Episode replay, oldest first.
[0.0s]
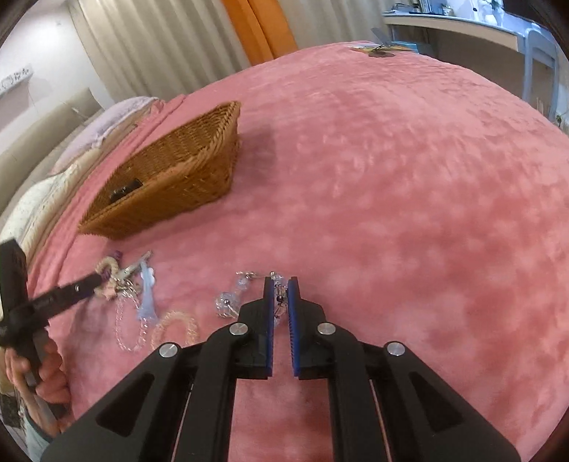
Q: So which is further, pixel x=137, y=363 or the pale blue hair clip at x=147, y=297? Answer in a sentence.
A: That's the pale blue hair clip at x=147, y=297.
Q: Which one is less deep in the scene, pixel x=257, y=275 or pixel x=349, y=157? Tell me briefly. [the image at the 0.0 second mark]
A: Should be pixel x=257, y=275.
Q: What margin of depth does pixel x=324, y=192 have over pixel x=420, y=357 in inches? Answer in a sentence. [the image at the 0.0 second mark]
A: The gap is 4.0 inches.
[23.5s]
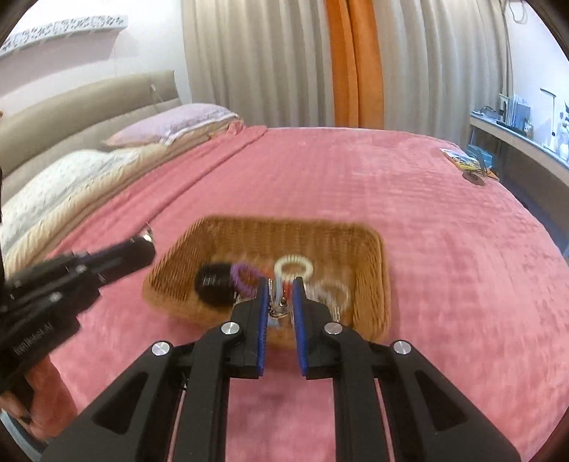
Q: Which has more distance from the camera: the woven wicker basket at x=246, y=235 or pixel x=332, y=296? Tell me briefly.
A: Probably the woven wicker basket at x=246, y=235.
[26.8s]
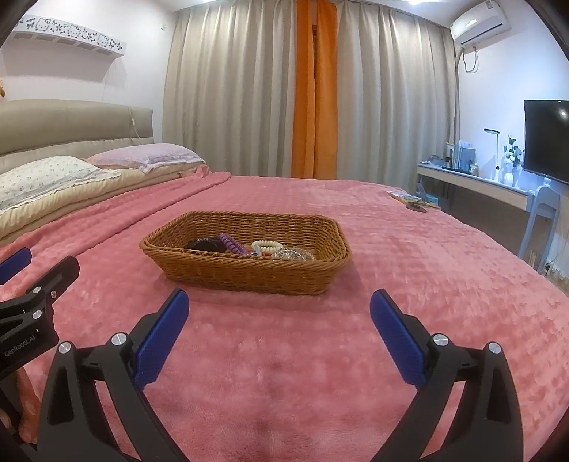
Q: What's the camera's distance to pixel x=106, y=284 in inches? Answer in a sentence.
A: That's 10.2 inches.
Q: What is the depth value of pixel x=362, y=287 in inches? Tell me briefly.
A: Maybe 11.8 inches.
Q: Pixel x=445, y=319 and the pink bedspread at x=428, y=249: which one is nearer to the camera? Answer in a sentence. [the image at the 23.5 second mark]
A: The closer one is pixel x=445, y=319.
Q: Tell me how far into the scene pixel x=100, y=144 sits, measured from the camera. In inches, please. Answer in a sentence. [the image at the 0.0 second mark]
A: I'd estimate 27.1 inches.
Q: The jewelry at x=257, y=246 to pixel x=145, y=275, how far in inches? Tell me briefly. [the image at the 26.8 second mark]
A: Somewhere around 7.4 inches.
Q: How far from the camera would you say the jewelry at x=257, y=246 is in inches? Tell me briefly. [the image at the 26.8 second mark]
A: Estimated at 13.8 inches.
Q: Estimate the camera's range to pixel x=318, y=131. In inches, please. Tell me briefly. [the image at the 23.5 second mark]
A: Estimated at 44.2 inches.
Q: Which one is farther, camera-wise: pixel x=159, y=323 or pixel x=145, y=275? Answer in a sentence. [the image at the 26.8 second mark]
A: The farther one is pixel x=145, y=275.
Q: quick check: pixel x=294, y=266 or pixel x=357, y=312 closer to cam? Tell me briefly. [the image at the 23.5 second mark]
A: Looks like pixel x=357, y=312.
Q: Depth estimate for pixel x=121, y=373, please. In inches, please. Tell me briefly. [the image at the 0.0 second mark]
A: 5.2 inches.
